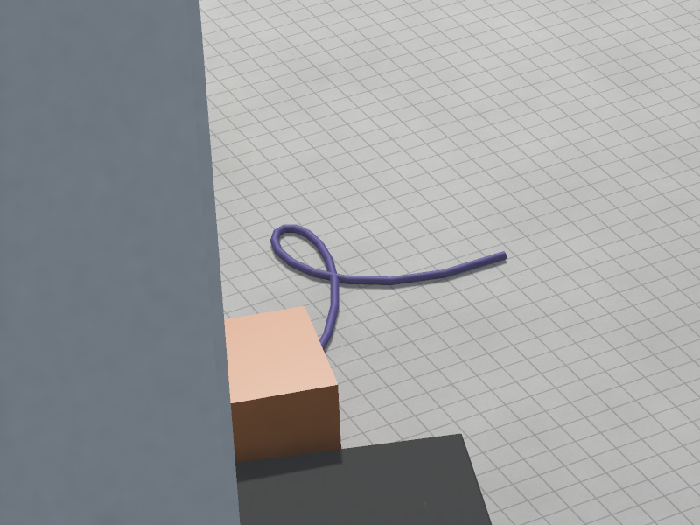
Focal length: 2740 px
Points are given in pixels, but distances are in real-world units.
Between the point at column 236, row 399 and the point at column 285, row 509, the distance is 3.9 cm.
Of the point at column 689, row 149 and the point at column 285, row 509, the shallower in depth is the point at column 285, row 509.
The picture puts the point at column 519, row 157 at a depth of 102.9 cm.
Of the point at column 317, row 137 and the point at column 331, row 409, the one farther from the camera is the point at column 317, row 137.
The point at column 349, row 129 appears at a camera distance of 105.2 cm.
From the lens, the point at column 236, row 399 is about 82.9 cm away.
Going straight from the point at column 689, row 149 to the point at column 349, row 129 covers 13.0 cm.
